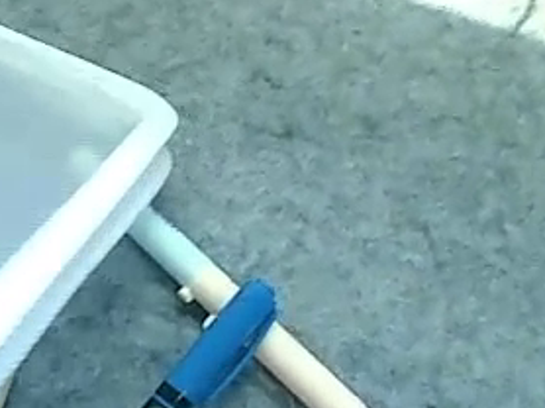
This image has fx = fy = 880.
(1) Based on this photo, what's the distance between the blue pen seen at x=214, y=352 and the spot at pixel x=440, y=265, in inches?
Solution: 3 inches
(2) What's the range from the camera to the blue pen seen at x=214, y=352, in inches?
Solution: 10 inches
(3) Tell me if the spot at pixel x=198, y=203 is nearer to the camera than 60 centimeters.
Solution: yes
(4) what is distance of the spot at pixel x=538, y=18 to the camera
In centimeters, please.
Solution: 34 centimeters
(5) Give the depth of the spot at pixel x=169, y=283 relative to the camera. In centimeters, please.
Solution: 28 centimeters
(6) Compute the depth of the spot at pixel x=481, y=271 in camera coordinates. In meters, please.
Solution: 0.29 meters
